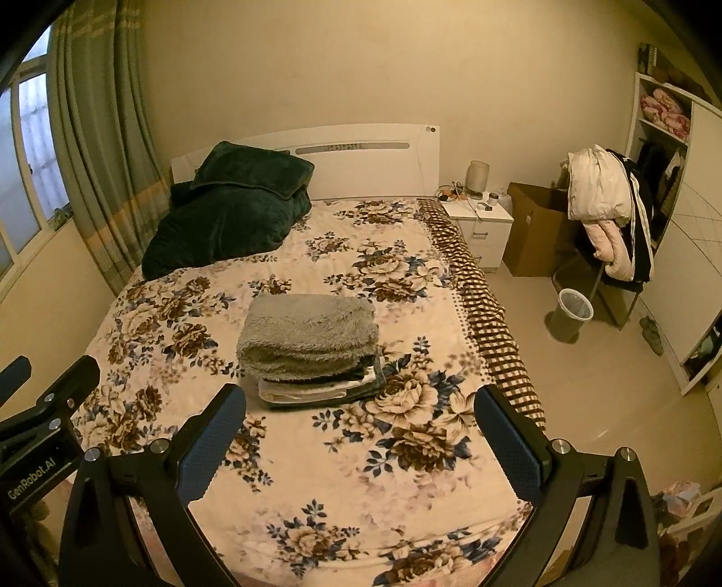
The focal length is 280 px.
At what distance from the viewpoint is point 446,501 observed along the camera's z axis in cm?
49.9

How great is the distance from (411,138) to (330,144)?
0.477 m

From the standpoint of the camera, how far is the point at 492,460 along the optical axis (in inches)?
21.59

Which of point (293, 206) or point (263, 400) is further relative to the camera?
point (293, 206)

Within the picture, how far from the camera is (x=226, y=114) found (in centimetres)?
128.0

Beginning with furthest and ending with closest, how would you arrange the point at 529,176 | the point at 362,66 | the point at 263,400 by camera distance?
1. the point at 529,176
2. the point at 362,66
3. the point at 263,400

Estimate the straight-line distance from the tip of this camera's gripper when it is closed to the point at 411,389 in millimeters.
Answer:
624

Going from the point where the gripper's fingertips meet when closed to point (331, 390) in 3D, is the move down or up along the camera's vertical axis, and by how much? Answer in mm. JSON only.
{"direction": "down", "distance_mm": 159}

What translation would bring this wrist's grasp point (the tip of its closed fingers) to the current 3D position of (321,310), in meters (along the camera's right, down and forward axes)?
(-0.079, -0.028, 0.479)

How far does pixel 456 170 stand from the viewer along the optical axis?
1.582 m

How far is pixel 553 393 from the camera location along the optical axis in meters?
1.148

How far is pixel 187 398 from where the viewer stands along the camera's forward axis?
70.1 cm

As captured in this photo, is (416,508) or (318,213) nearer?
(416,508)

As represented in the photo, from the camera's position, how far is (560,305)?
4.202 feet

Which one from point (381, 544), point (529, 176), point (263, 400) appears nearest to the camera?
point (381, 544)

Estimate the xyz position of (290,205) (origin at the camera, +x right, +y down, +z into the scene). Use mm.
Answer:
(-353, -529, 1369)

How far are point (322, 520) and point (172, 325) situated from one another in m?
0.875

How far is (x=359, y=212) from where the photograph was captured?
1.468 m

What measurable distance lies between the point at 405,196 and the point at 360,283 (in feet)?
2.922

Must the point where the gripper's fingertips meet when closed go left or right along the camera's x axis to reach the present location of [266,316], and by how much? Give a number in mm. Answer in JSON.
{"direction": "left", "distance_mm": 200}

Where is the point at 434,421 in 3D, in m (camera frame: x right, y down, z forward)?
(0.193, 0.289, 0.643)

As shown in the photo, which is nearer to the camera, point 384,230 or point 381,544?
point 381,544

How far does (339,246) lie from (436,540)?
1155 mm

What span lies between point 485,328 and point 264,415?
71.6cm

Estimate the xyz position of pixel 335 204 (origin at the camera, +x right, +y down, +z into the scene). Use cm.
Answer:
(-13.1, -60.6, 157.4)

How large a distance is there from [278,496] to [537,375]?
1.356 m

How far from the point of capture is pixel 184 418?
2.141 feet
